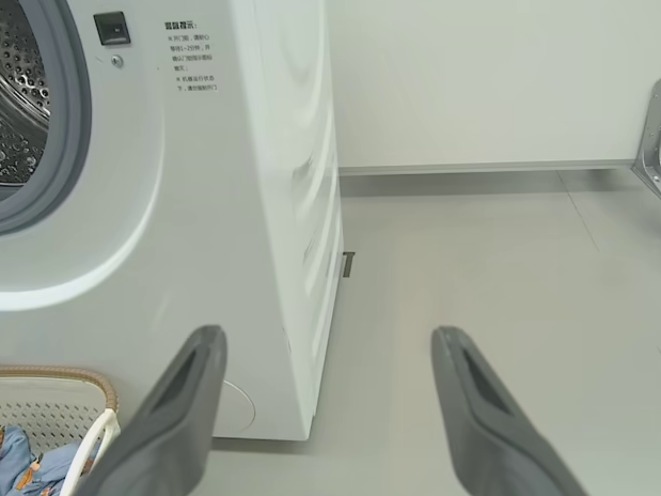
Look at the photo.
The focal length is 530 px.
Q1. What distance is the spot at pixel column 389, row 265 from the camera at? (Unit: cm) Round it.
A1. 93

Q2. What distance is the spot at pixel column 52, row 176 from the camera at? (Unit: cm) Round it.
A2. 45

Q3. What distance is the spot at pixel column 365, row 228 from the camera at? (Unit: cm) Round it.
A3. 106

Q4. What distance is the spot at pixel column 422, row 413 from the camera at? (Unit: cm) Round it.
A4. 63

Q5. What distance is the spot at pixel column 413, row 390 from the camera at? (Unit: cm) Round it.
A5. 67

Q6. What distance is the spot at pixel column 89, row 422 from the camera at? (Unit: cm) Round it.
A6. 54

